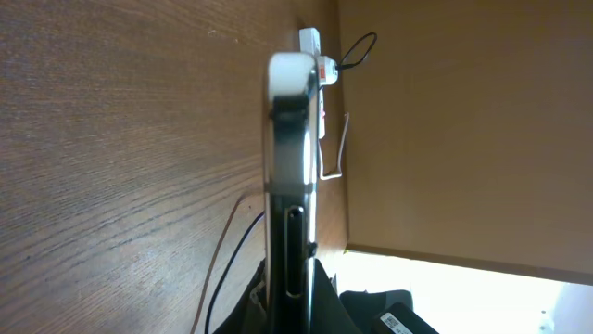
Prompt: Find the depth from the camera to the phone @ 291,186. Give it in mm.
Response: 63 mm

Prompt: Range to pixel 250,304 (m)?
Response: 0.065 m

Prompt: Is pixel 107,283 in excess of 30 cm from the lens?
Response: no

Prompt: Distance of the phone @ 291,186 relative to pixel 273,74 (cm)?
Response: 2.3 cm

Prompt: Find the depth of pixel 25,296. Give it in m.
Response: 0.154 m

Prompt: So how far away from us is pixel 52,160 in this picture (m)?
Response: 0.166 m

